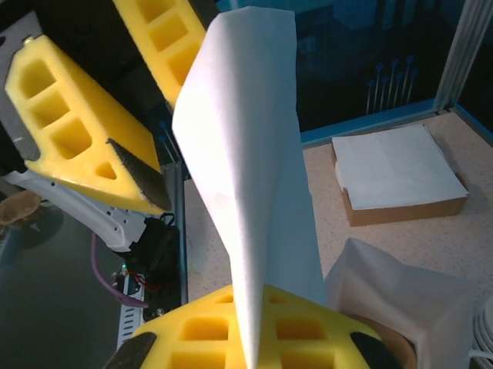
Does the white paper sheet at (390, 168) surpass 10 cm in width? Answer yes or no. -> yes
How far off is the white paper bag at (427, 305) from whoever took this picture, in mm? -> Roughly 309 mm.
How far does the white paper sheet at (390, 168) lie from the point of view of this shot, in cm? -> Somewhere near 59.9 cm.
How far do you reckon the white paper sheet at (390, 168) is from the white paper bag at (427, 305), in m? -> Around 0.346 m.
